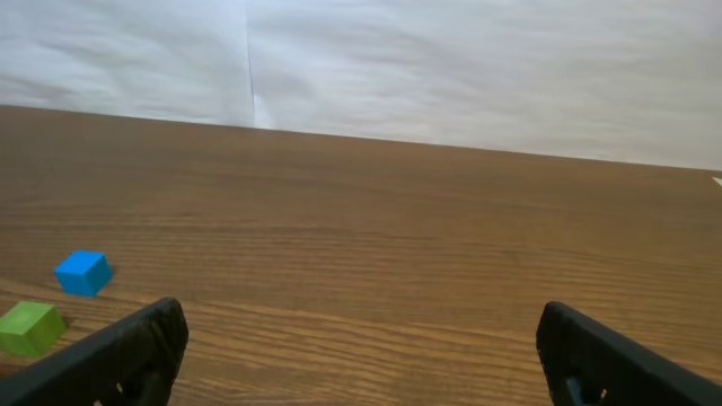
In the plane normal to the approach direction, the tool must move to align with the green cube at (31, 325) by 23 centimeters left and 12 centimeters down.
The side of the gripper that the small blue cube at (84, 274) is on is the left.
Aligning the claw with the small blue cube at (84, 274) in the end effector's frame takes 23 centimeters left and 12 centimeters down.
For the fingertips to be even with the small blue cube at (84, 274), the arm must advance 16 centimeters.
